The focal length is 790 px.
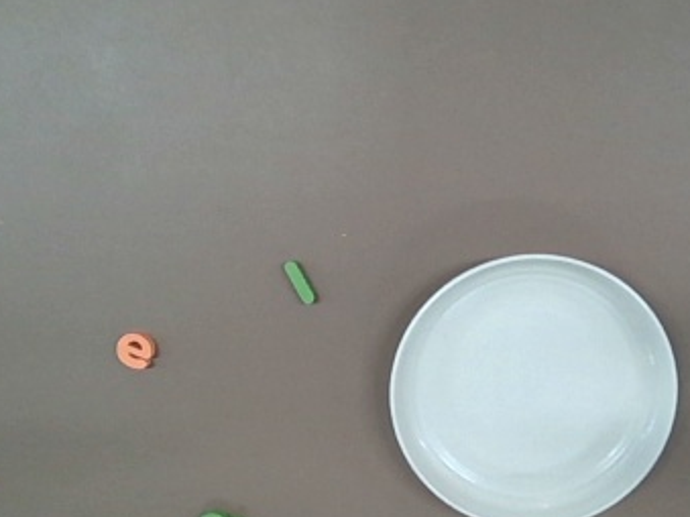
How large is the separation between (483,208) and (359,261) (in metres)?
0.094

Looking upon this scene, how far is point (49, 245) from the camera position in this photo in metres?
0.589

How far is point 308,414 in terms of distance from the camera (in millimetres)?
577

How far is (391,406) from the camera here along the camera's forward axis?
1.780 feet

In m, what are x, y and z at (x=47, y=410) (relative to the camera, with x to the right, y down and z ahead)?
(-0.220, 0.115, 0.605)

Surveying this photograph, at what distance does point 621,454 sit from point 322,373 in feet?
0.735

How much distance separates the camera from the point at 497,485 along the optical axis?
558mm

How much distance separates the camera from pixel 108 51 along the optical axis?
56.7 centimetres

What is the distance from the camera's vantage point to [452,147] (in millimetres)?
541

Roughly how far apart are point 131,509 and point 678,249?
44.8 centimetres

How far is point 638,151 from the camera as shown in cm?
52.3

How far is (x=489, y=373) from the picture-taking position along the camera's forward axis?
1.809 ft

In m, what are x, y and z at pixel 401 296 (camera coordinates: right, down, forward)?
(0.041, 0.027, 0.557)

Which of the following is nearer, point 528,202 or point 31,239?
point 528,202

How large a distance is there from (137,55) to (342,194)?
166 mm

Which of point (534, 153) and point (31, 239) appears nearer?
point (534, 153)

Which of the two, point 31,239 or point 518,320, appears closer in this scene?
point 518,320

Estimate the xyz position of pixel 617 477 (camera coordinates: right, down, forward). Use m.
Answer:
(0.196, 0.157, 0.537)

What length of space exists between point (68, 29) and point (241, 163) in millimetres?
145

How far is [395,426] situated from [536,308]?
0.421 feet

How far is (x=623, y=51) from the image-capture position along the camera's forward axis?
51.8 cm
